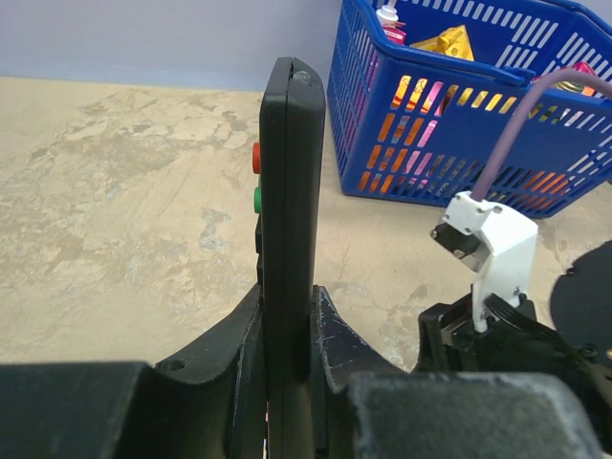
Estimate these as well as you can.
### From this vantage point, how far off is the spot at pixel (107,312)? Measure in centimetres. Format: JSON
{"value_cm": 32.4}

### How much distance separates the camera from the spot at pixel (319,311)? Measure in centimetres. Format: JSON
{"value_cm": 11.1}

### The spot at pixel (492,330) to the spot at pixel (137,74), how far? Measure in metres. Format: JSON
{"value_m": 0.565}

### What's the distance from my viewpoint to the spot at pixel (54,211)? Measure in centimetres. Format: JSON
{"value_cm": 37.0}

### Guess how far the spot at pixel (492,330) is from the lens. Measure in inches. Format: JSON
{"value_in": 8.6}

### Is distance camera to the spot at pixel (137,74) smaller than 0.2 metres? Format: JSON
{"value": false}

